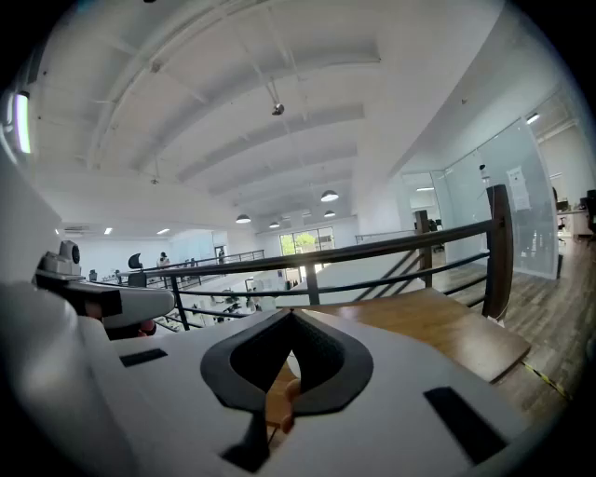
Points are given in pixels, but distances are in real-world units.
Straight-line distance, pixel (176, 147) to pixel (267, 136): 2.16 meters.
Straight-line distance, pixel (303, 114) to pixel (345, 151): 1.76 meters.
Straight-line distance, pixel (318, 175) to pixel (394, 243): 4.42 meters.
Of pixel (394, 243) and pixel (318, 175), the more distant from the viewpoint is pixel (318, 175).
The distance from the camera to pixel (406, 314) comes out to 0.47 meters.
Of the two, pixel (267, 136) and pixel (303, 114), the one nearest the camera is pixel (303, 114).
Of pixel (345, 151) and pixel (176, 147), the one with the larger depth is pixel (345, 151).
